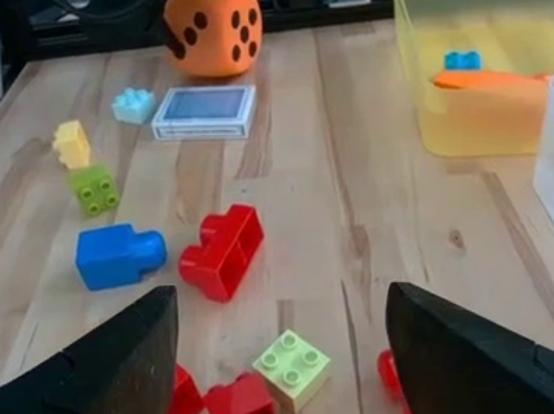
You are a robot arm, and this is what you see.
[request] Estimate the width of the block seen at column 221, row 250: is it below 2 centimeters?
[reply] Nope.
[request] does moving the block seen at column 221, row 250 to the card deck seen at column 204, row 110 mean bringing it closer to the camera or farther from the camera?
[reply] Farther.
[request] In the displayed image, does the block seen at column 221, row 250 lie down or up relative to the card deck seen at column 204, row 110?
[reply] Down.
